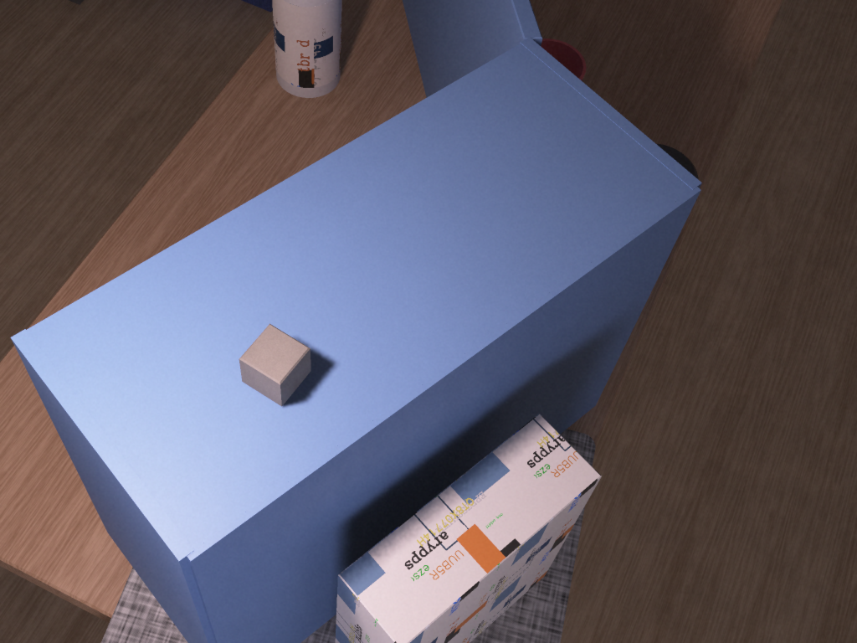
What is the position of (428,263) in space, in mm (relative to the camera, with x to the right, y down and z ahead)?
(0, -35, 636)

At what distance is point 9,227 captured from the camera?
210.5 cm

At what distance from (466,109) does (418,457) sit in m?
0.24

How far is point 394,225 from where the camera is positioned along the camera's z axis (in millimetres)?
649

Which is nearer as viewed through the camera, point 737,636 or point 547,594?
point 547,594

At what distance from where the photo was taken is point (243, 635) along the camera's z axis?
2.267ft

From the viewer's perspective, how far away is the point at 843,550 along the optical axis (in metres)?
1.90

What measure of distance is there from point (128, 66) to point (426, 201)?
189.6 cm

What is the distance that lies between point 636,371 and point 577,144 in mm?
1410

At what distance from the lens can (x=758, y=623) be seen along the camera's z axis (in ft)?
5.94

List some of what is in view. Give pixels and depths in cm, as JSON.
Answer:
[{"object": "block", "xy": [275, 364], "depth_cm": 56.0}]

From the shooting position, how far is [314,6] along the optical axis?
1.01 metres

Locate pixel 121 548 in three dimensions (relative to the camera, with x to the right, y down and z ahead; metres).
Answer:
(-0.241, 0.179, 0.820)

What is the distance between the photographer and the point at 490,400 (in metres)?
0.70

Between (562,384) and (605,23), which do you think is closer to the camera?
(562,384)

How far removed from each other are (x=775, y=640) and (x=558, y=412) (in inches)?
45.44

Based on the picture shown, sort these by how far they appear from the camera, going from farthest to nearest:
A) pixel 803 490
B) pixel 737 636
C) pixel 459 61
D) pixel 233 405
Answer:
1. pixel 803 490
2. pixel 737 636
3. pixel 459 61
4. pixel 233 405

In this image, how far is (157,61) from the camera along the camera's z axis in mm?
2376
